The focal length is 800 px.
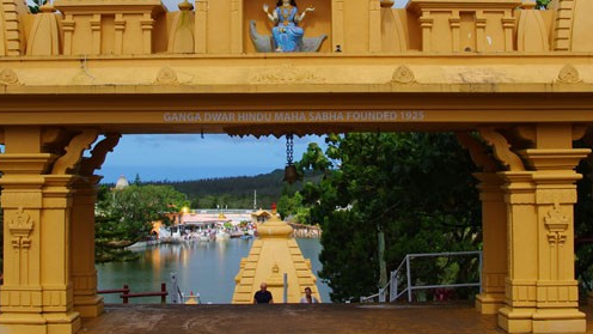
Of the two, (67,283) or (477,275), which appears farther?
(477,275)

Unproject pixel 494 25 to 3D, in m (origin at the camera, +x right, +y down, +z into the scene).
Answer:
(2.38, -1.70, 9.59)

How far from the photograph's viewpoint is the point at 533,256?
8766 mm

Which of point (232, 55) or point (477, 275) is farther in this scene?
point (477, 275)

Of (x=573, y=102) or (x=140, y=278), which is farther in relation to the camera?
(x=140, y=278)

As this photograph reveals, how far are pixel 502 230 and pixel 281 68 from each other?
364 centimetres

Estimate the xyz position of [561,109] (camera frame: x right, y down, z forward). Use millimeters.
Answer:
(2840, -616, 8596)

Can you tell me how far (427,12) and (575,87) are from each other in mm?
2069

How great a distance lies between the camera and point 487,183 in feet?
33.0

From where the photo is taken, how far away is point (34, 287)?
866 cm

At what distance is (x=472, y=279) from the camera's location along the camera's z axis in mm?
19782

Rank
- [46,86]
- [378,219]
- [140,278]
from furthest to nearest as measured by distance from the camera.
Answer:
[140,278] > [378,219] > [46,86]

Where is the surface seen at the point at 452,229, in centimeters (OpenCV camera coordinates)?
(342, 136, 1765)

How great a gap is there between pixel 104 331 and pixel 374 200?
8.47m

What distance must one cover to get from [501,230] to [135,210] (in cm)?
5962

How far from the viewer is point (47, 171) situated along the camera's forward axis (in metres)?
8.84

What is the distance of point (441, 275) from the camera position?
72.2 ft

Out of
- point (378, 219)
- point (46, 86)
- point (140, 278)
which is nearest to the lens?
point (46, 86)

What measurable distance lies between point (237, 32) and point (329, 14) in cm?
121

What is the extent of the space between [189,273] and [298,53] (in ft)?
178

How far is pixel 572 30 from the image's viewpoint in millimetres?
9202

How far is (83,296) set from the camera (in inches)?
398

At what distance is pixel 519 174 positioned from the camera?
345 inches
